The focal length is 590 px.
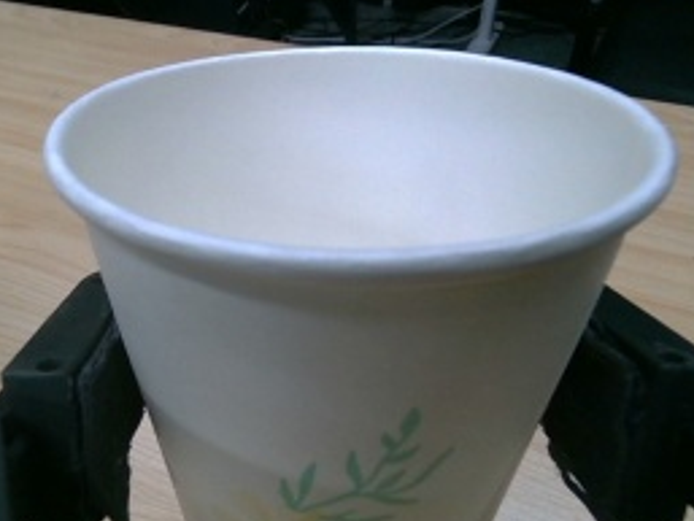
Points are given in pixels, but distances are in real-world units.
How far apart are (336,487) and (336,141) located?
5.5 centimetres

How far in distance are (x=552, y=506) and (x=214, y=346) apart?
0.176 m

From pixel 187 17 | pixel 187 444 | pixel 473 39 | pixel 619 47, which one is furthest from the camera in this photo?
pixel 473 39

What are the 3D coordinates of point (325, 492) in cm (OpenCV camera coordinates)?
(-0.2, 2.5, 6.4)

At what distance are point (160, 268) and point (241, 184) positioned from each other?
4.5cm

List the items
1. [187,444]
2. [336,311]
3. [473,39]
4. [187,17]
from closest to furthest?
1. [336,311]
2. [187,444]
3. [187,17]
4. [473,39]

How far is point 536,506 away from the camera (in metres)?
0.195

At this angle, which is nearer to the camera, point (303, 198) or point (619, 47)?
point (303, 198)

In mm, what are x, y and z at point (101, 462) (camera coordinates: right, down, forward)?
(-30, 25, 69)

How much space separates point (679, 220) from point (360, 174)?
0.257 meters

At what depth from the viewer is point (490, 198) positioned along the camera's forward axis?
9.0 centimetres

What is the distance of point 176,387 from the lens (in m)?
0.062

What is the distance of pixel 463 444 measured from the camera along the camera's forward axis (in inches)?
2.47

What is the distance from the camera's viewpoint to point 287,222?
97 millimetres

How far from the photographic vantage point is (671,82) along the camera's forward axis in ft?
2.508

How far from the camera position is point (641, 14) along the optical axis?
2.971 ft

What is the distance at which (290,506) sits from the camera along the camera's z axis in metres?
0.066

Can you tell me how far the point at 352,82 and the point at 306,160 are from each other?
0.57 inches

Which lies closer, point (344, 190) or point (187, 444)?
point (187, 444)

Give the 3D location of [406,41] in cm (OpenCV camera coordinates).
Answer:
(17.6, -66.5, 180.7)

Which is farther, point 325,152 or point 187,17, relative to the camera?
point 187,17

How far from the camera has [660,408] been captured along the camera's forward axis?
71 mm

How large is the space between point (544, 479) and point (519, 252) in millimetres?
178
